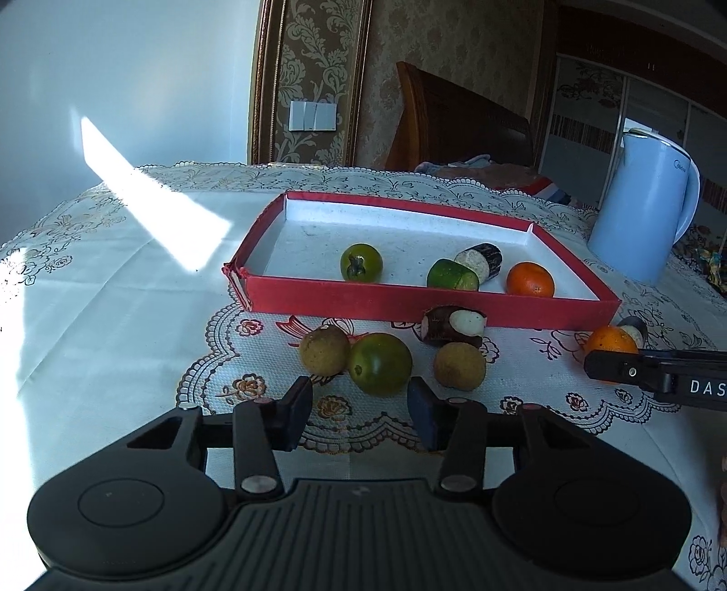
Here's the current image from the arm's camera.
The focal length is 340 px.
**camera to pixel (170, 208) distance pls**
approximately 38.5 centimetres

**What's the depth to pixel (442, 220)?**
approximately 38.5 centimetres

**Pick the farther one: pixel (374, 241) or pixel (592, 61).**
pixel (592, 61)

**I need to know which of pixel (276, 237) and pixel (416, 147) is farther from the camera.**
pixel (416, 147)

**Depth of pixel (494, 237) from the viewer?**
approximately 39.6 centimetres

